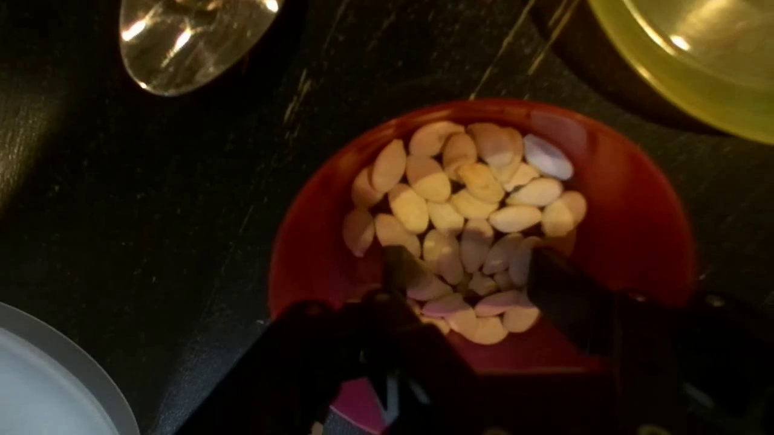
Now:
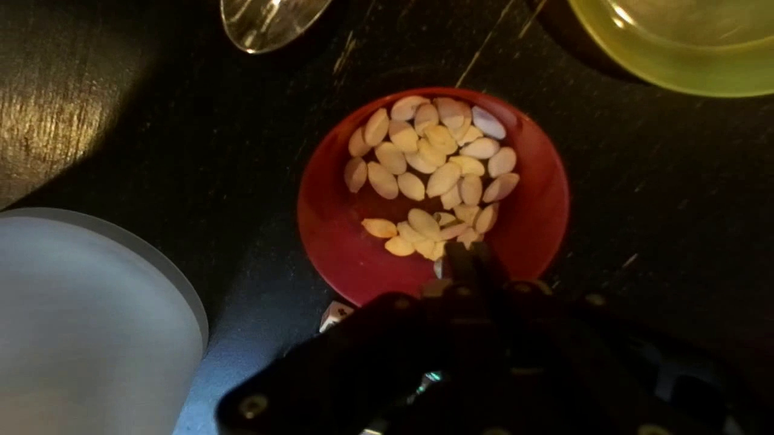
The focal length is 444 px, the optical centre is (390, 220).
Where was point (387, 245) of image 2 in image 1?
hidden
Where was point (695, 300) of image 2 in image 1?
out of view
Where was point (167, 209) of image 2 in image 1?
[84, 293]
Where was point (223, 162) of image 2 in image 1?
[150, 235]
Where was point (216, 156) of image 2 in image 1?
[142, 227]
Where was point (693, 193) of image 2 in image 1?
out of view
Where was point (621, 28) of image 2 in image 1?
[674, 56]
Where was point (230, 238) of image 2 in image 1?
[163, 331]
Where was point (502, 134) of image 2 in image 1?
moved
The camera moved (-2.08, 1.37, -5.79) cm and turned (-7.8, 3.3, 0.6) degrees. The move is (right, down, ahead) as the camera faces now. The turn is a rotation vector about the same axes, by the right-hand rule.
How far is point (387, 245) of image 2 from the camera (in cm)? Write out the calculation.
Match in image 1: hidden, so can't triangulate
Depth by eye: about 24.2 cm
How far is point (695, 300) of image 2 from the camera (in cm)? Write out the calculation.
Match in image 1: out of view, so can't triangulate
Depth by eye: about 27.3 cm
